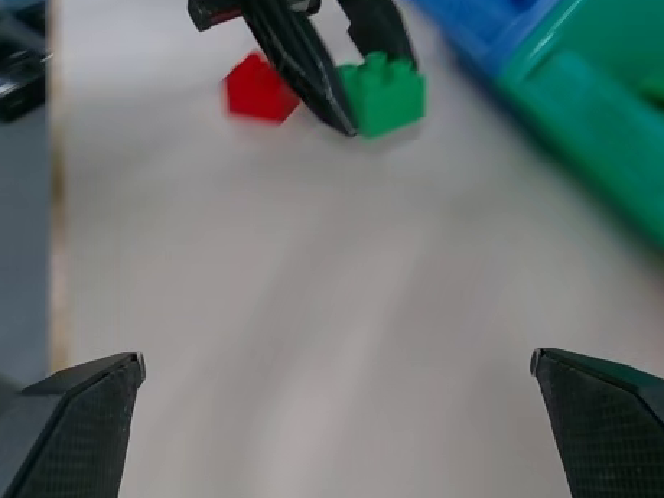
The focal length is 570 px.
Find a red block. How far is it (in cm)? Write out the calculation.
Pixel: (259, 93)
Opposite edges: (232, 71), (282, 121)
Apparent span = √((282 - 232)² + (121 - 71)²) = 71 px
Physical span ≈ 3.3 cm
Distance = focal length × physical span / apparent span = 570 × 3.3 / 71 = 26.5 cm
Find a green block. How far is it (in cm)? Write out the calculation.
Pixel: (384, 87)
Opposite edges: (374, 54), (399, 126)
Apparent span = √((399 - 374)² + (126 - 54)²) = 76 px
Physical span ≈ 3.3 cm
Distance = focal length × physical span / apparent span = 570 × 3.3 / 76 = 24.8 cm
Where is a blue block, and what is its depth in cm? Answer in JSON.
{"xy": [487, 15], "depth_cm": 26.2}
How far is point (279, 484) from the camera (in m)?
0.16
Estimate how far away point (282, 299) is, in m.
0.21
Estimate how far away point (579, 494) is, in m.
0.09
